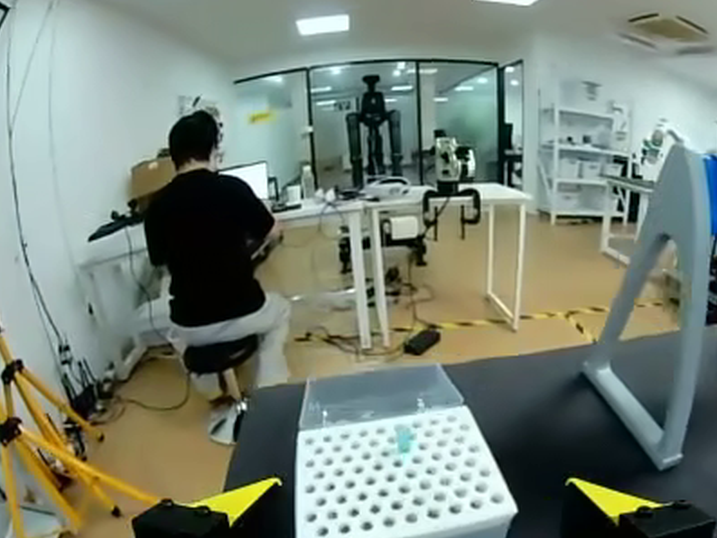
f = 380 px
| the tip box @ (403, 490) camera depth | 0.20 metres |
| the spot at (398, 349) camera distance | 1.89 metres |
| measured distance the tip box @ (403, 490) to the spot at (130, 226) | 1.91 metres |
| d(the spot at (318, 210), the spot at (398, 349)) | 0.79 metres |
